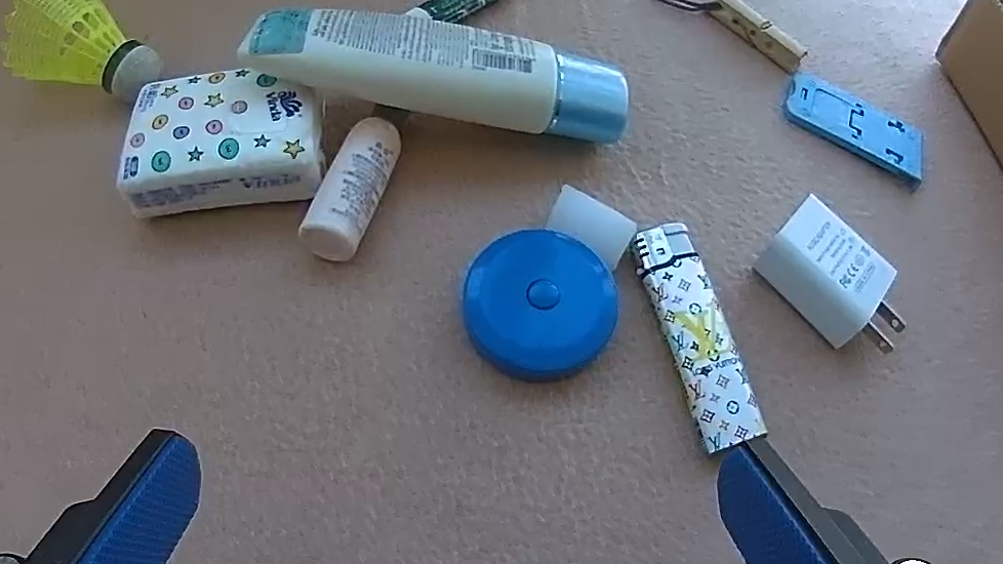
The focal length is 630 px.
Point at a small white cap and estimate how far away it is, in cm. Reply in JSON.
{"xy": [591, 222], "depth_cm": 21.2}
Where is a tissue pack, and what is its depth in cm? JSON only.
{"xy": [222, 148], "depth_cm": 20.4}
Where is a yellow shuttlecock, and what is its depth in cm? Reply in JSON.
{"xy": [73, 30], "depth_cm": 22.5}
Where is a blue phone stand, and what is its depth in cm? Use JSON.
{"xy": [857, 127], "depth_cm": 25.1}
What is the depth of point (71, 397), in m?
0.185
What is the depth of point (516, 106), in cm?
21.7
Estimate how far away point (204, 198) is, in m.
0.213
